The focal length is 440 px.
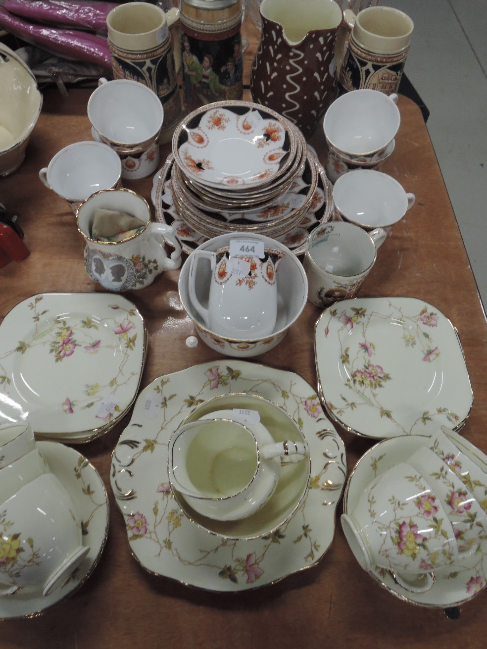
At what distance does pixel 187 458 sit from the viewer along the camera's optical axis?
1.67 feet

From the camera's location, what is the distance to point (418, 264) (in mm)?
764

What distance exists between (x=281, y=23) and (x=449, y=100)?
50.7 inches

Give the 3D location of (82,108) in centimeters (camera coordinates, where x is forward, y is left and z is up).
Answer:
(92, 34, 46)

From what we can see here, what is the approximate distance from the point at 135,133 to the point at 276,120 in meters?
0.28

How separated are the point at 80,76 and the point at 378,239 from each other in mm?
707

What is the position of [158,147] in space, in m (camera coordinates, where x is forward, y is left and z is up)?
(0.82, 0.16, 0.33)

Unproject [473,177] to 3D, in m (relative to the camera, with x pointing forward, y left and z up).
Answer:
(1.60, -0.84, 0.54)

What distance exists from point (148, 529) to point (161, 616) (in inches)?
4.0

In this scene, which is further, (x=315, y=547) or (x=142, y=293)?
(x=142, y=293)

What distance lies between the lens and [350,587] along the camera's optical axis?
0.53m

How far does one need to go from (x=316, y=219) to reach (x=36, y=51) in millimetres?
709

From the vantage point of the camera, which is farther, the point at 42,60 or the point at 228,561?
the point at 42,60

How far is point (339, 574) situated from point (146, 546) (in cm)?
24

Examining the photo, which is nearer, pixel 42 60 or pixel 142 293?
pixel 142 293

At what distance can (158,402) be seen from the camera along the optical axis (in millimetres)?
583

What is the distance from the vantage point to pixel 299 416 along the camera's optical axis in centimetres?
58

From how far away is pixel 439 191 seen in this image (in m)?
0.84

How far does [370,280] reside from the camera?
29.4 inches

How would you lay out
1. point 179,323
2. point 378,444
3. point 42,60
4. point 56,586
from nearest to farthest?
point 56,586 < point 378,444 < point 179,323 < point 42,60

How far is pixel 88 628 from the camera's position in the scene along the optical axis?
0.50 m

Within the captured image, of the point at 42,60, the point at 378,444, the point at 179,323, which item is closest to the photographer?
the point at 378,444

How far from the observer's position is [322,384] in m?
0.61
